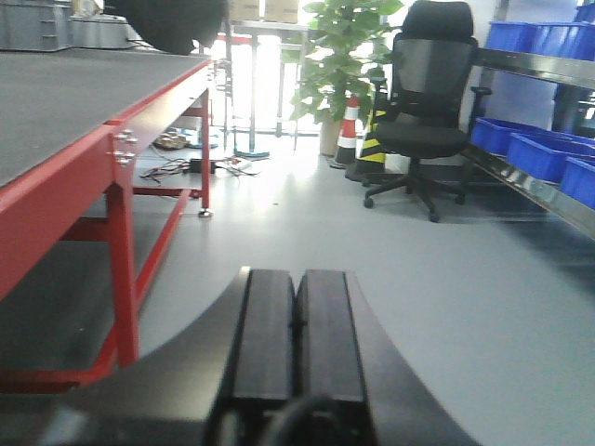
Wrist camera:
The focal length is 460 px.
please estimate depth for the point at <413, 198>
Give it in meters.
2.77 m
Range to the point at <96, 370>? Give it in meters.
1.10 m
From the camera's point of view, which is nearer: the point at <147, 39> or the point at <524, 302>?
the point at <524, 302>
The point at <554, 366> or the point at <368, 102>: which one is farther away from the camera?
the point at <368, 102>
What depth would a depth sensor at the camera report for the point at <122, 296>? Give it in meters.
1.00 m
Estimate the real-world distance between the point at <96, 370> and the point at <524, 302>. Give it in meters.
1.51 m
